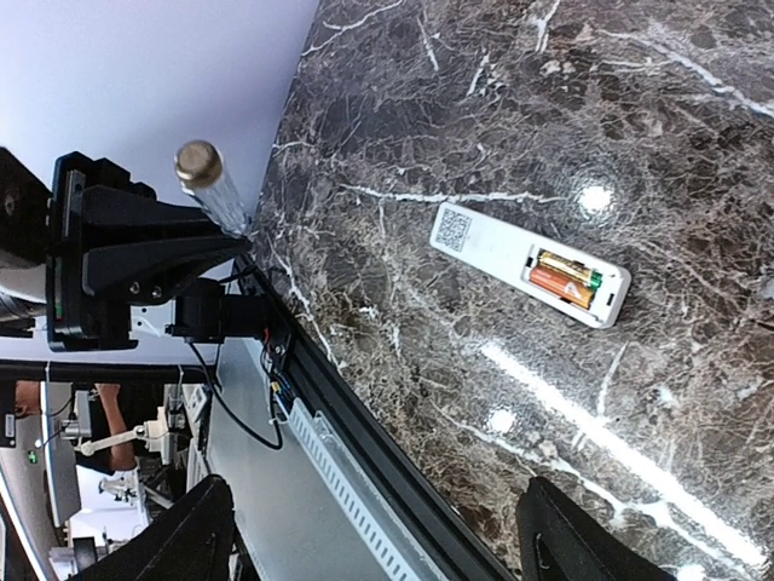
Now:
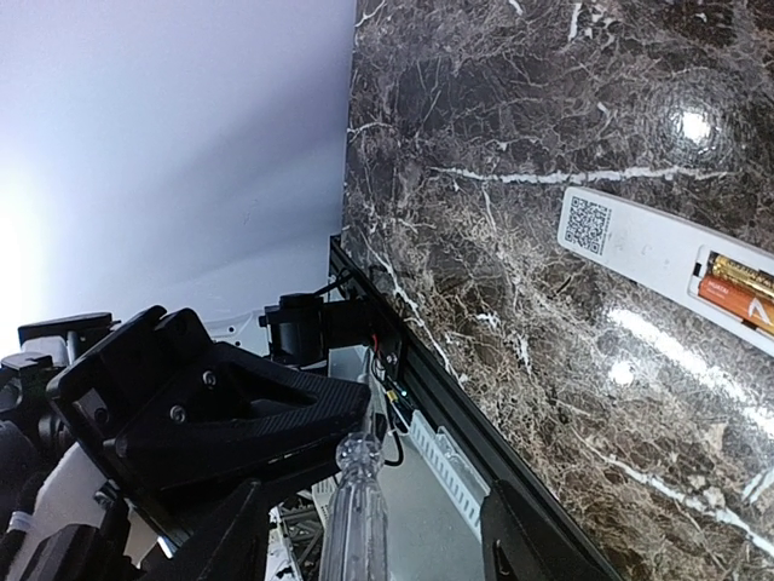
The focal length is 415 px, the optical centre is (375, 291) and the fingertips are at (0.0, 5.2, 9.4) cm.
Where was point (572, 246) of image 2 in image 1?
[440, 246]
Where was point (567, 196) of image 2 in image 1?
[441, 208]
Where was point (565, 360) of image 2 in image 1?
[428, 342]
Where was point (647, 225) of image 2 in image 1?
[495, 229]
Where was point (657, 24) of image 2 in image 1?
[532, 91]
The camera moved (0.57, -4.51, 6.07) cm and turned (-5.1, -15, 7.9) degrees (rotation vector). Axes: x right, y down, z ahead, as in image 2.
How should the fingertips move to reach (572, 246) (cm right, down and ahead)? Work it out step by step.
Same point in image 1: (440, 246)
Lens distortion: noticeable, but triangulation still works here
Without the rotation = (440, 246) rotated by (5.1, 15, -7.9) degrees = (550, 186)
Disparity in y = 186 − 246 = -60 px
Pixels from centre = 186 − 291 = -105 px
Depth = (focal length × move down − pixels from centre × move ahead) ÷ disparity = (415 × (-4.51) − (-105) × 6.07) ÷ (-60) = (-1871.65 − (-637.35)) ÷ (-60) = -1234.3 ÷ (-60) = 20.6 cm
Right of the camera ≈ 10.7 cm
Down from the camera ≈ -2.4 cm
Offset = (right, down, depth) − fingertips = (10.7, -2.4, 20.6) − (0.0, 5.2, 9.4) = (10.7, -7.6, 11.2) cm
Between the fingers? no
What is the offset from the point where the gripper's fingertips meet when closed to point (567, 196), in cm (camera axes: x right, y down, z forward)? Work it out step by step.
Same point in image 1: (441, 208)
Lens distortion: too large to triangulate
Depth by eye ≈ 21.0 cm
Right of the camera ≈ 10.7 cm
Down from the camera ≈ -5.3 cm
Offset = (right, down, depth) − fingertips = (10.7, -5.3, 21.0) − (0.0, 5.2, 9.4) = (10.7, -10.5, 11.6) cm
Between the fingers? no
